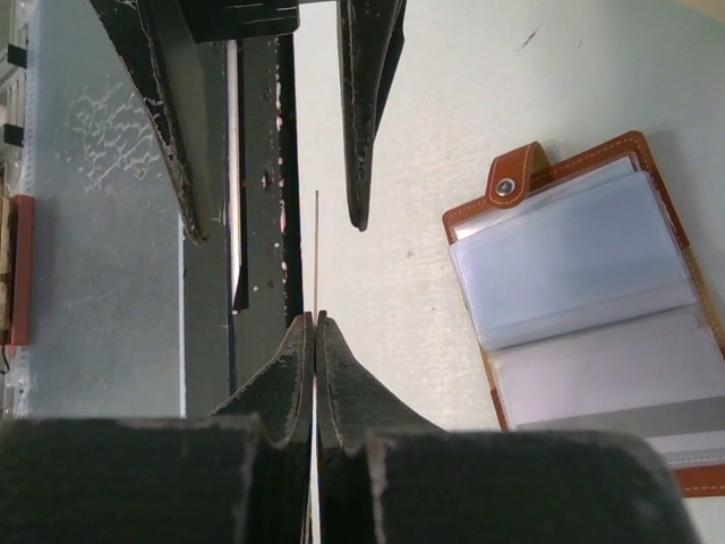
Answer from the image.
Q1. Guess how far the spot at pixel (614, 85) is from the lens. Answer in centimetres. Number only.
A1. 24.6

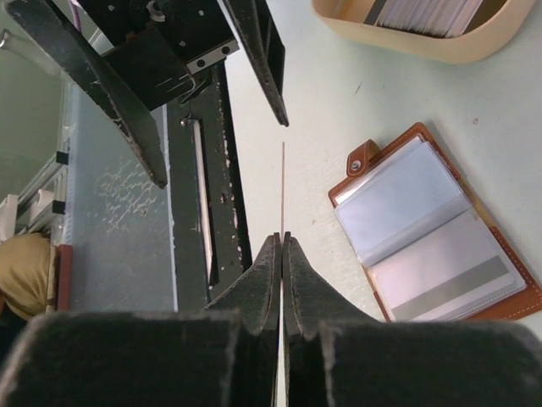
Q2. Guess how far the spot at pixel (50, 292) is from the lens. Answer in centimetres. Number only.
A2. 65.9

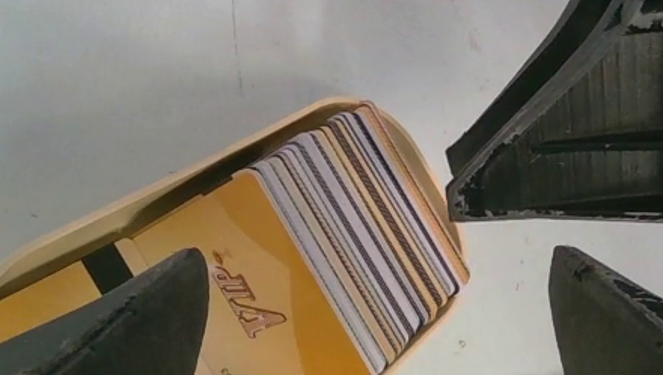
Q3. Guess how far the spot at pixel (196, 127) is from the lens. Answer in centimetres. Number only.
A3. 27.6

